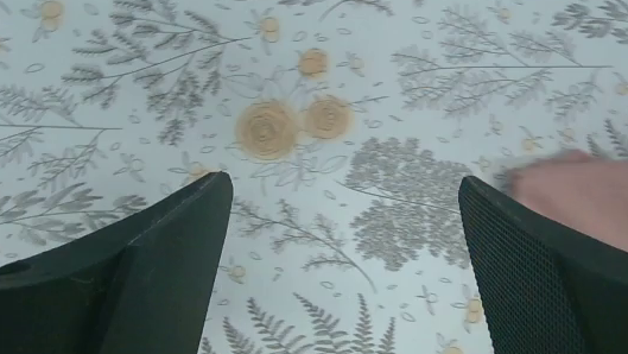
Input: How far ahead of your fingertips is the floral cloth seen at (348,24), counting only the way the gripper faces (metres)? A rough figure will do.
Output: roughly 0.18 m
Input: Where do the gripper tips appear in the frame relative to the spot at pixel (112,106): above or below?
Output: below
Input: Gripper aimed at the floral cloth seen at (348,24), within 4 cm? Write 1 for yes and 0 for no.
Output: 0
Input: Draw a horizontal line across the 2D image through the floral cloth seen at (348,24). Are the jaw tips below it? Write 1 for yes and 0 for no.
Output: 1
